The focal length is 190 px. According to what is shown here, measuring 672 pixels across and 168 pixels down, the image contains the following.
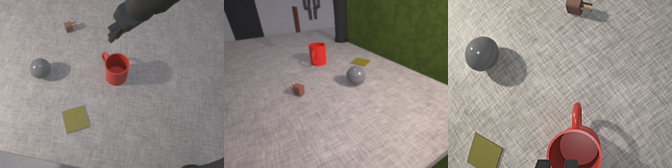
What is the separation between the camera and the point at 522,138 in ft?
1.08

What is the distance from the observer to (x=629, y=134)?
297mm

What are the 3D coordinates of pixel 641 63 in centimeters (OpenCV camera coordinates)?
(14.3, -4.0, 31.1)

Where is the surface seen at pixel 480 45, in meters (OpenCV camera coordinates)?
(-0.136, -0.070, 0.304)

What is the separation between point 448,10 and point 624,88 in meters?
0.46

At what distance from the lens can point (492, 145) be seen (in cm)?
33.5

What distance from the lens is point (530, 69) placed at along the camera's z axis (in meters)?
0.35

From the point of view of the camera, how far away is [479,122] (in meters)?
0.35

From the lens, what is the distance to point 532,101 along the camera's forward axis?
33.7 cm

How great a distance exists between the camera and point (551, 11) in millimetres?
357

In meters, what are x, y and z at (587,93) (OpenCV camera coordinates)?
(0.046, 0.017, 0.321)

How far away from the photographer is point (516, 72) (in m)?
0.35

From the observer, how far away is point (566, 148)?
309mm
